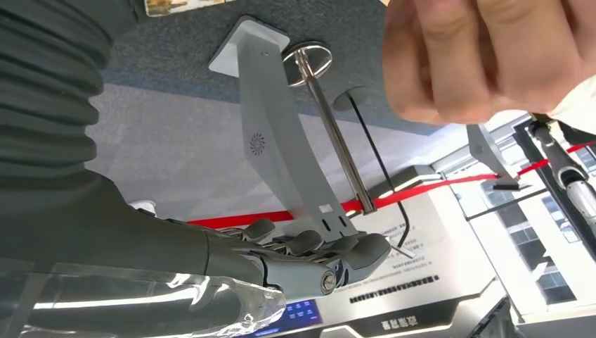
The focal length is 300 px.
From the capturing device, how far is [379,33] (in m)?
1.756

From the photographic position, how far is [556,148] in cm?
153.2

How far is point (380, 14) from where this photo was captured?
1606 millimetres

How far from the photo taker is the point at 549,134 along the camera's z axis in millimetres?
1599
